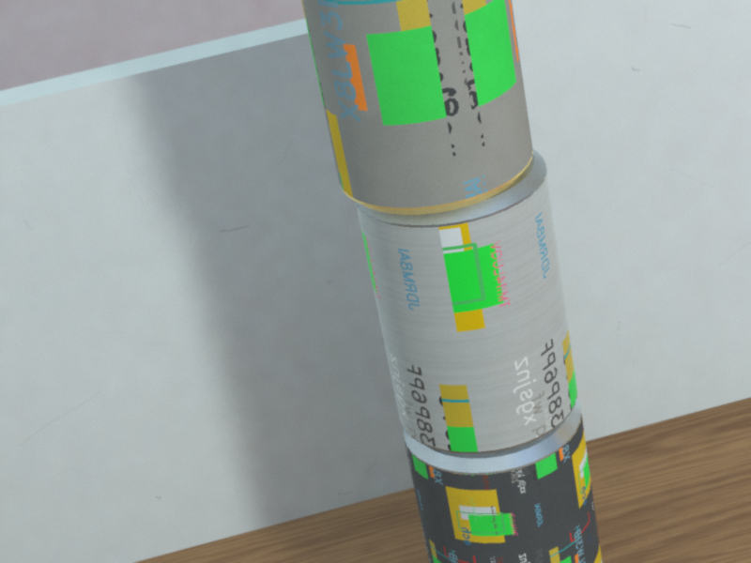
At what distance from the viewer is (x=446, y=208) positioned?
57.4 centimetres

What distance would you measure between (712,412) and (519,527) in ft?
0.707

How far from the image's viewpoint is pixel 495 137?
0.568m

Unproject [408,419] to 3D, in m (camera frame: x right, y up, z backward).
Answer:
(0.013, -0.055, -0.639)

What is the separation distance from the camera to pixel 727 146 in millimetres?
758

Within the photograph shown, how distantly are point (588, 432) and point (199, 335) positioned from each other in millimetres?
210

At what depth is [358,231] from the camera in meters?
0.739

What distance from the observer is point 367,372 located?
0.773 metres

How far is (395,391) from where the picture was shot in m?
0.643

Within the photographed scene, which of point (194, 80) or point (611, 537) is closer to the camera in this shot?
point (194, 80)

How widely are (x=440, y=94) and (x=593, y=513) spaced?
0.702 feet

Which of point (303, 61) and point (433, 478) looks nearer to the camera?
point (433, 478)

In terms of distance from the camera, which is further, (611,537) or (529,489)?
(611,537)

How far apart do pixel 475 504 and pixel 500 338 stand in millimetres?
77

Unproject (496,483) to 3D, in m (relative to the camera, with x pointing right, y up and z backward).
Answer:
(0.048, -0.080, -0.630)

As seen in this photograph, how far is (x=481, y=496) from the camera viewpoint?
0.634 meters

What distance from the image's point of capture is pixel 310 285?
74.6cm
